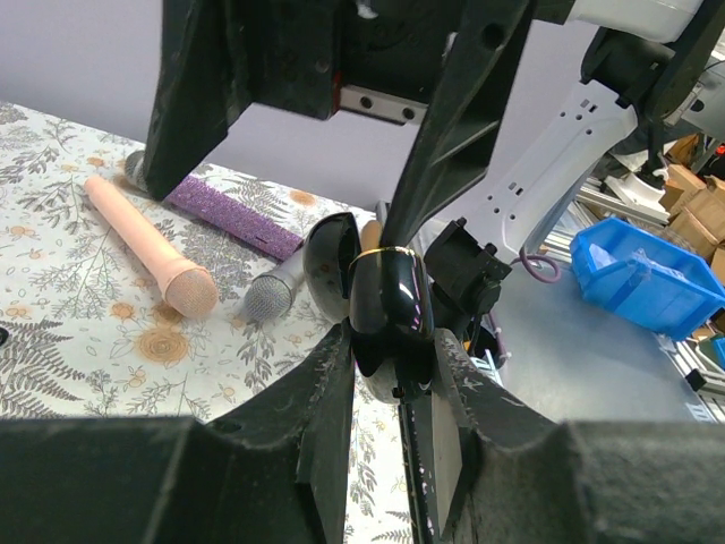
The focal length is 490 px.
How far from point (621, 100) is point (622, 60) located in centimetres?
3.7

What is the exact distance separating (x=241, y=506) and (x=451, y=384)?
2.13 inches

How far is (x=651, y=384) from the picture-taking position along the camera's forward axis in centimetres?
69.7

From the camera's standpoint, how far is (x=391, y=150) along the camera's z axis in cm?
80.1

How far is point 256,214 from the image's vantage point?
0.619 metres

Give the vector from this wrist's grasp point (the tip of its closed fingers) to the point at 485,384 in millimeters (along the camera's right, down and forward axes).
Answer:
(16, 2, -53)

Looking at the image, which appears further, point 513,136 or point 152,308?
point 513,136

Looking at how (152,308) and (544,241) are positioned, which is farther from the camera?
(544,241)

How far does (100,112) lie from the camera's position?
737 millimetres

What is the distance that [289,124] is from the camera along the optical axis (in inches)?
30.04

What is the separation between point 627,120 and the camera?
0.445 m

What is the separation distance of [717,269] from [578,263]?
252.3 cm

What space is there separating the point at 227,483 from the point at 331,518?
0.053m

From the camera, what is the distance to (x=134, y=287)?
511mm

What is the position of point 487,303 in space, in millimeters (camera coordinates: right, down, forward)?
(137, 34, 523)

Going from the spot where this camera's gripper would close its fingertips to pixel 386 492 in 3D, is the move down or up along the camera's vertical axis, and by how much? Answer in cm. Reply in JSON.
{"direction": "down", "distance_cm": 17.2}

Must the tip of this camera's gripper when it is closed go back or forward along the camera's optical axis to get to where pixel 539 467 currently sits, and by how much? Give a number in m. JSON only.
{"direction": "back", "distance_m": 0.109}

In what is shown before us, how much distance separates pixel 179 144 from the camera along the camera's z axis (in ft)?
0.611

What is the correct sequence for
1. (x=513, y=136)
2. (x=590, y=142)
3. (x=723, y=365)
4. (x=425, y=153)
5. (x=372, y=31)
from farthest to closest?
(x=723, y=365)
(x=513, y=136)
(x=590, y=142)
(x=372, y=31)
(x=425, y=153)

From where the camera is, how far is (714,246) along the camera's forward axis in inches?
106.63

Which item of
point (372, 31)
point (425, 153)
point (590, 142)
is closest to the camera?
point (425, 153)

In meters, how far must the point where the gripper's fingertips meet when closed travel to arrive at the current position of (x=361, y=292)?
0.028

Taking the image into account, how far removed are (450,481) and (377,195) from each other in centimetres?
78.9

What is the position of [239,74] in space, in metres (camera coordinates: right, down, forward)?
(-0.052, -0.084, 0.212)

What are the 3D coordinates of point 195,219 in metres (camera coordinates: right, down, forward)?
(-0.209, -0.066, 0.632)

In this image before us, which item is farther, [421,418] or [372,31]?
[421,418]

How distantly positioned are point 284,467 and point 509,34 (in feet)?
0.483
